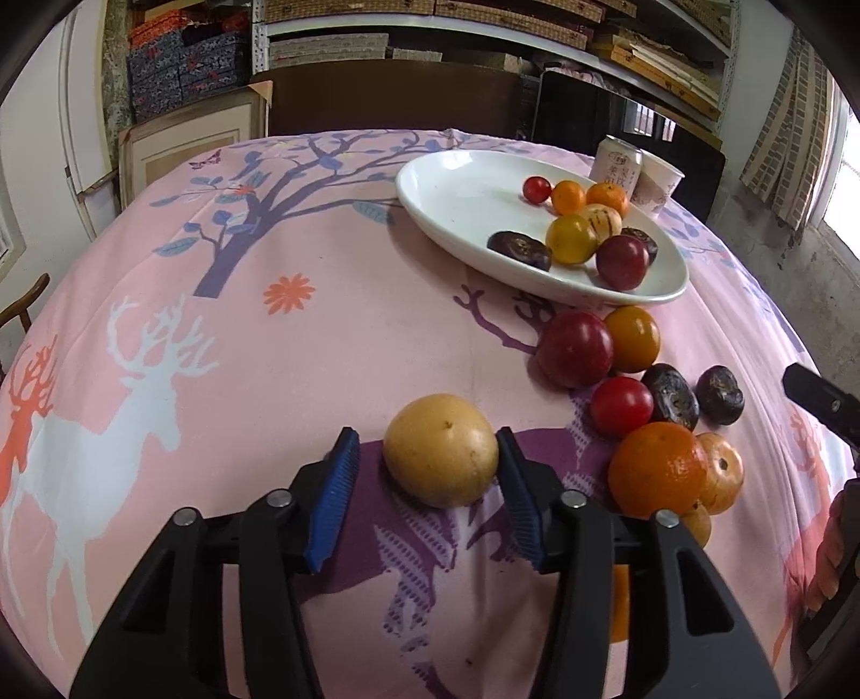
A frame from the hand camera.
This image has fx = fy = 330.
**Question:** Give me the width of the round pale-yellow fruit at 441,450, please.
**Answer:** 4.0 cm

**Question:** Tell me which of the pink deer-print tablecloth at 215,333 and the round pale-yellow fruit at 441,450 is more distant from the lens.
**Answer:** the pink deer-print tablecloth

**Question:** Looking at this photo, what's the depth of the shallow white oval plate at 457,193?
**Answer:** 27.8 cm

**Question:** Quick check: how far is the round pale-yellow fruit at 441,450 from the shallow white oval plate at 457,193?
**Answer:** 25.3 cm

